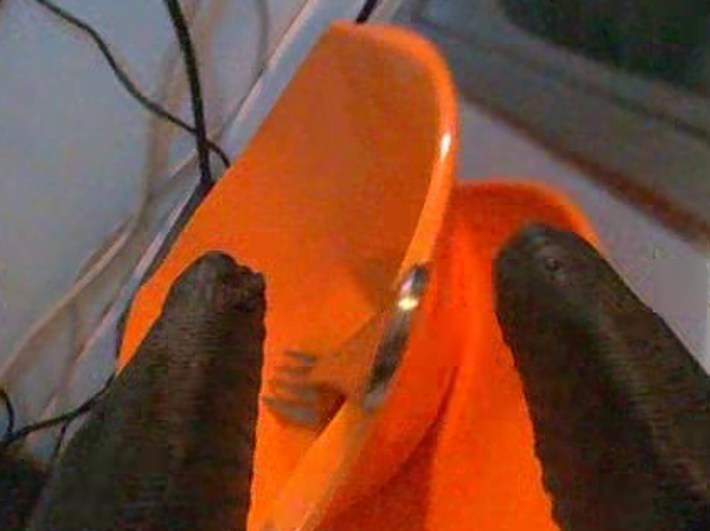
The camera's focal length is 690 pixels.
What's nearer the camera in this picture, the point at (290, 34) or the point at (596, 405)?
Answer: the point at (596, 405)
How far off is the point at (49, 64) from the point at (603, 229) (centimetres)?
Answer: 35.7 cm
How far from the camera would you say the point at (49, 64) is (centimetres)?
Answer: 40.5 cm
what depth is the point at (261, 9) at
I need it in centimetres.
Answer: 43.1 cm
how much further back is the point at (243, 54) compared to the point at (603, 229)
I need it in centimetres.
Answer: 25.9 cm
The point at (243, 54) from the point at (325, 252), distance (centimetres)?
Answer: 23.5 cm
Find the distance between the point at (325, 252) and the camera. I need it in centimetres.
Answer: 25.8 cm
